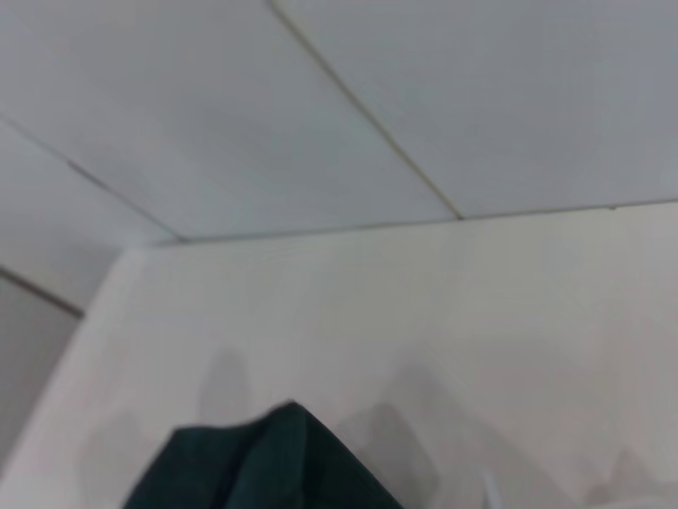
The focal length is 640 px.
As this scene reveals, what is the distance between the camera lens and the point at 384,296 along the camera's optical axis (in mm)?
492

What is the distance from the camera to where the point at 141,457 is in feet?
1.90

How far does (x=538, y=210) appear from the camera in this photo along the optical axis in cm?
43.1

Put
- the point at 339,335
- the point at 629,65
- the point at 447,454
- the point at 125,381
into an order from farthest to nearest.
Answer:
1. the point at 125,381
2. the point at 339,335
3. the point at 447,454
4. the point at 629,65

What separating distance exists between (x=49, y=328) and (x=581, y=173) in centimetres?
130.4

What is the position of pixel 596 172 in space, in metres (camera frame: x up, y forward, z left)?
(0.049, 0.371, -0.144)

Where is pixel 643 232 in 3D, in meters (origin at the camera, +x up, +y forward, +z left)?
(0.014, 0.380, -0.174)

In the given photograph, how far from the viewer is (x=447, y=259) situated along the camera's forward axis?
1.539ft

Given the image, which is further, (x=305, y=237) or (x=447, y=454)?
(x=305, y=237)

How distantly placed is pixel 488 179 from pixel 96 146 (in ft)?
1.16

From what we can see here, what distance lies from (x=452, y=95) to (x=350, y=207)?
18.5 centimetres

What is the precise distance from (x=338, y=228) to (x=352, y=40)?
0.25m

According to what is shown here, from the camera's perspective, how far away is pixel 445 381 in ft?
1.36

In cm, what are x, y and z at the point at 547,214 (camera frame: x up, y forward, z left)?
(2.8, 42.9, -13.4)

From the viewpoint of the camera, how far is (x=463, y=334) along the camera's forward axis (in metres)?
0.43

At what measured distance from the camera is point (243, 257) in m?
0.65

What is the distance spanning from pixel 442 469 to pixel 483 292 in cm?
11.9

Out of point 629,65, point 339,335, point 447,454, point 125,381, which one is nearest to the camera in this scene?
point 629,65

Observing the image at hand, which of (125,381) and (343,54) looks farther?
(125,381)

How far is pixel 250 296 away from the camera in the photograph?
0.60 metres

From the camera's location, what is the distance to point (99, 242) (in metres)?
0.85

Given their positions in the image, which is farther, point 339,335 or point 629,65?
point 339,335

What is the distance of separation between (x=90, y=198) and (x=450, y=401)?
0.48 m
